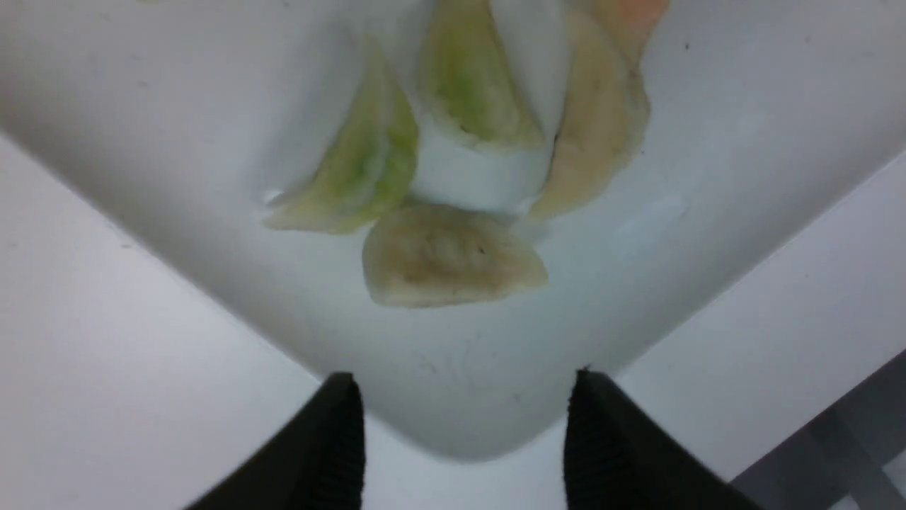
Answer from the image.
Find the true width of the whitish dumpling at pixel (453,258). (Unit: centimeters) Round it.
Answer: Approx. 3 cm.
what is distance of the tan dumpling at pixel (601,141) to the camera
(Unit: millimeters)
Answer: Approx. 181 mm.
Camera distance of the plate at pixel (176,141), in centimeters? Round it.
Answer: Approx. 17 cm.
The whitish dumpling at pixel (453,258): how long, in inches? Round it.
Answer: Approx. 2 in.
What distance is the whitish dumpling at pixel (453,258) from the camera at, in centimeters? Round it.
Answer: Approx. 19 cm.
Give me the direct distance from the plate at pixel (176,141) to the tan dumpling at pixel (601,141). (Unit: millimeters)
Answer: Approx. 115 mm.
